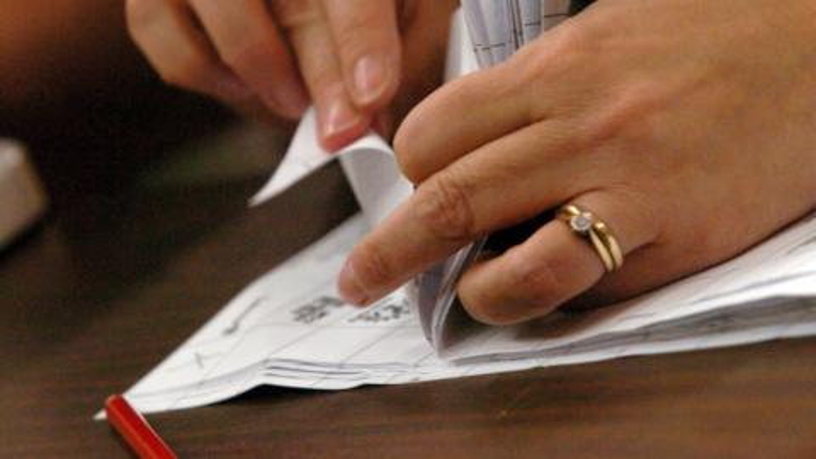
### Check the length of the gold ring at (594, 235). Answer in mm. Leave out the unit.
19

